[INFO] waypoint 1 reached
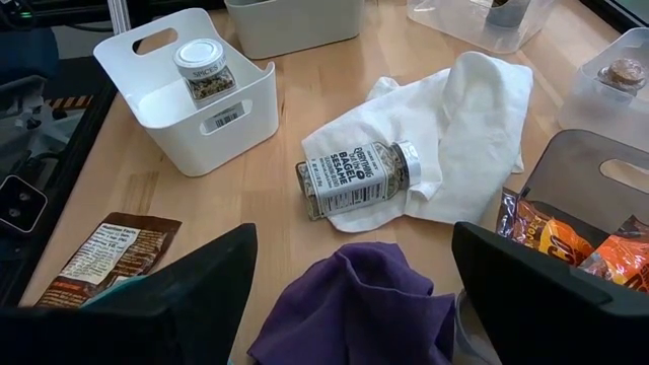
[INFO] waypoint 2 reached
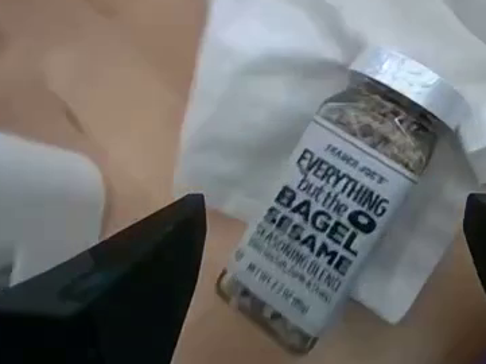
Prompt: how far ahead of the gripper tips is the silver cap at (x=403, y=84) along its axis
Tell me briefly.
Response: Around 45 millimetres to go.

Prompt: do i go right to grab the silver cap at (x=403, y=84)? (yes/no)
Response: Yes.

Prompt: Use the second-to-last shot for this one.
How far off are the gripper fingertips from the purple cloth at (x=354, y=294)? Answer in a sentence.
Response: Distance is 101 millimetres.

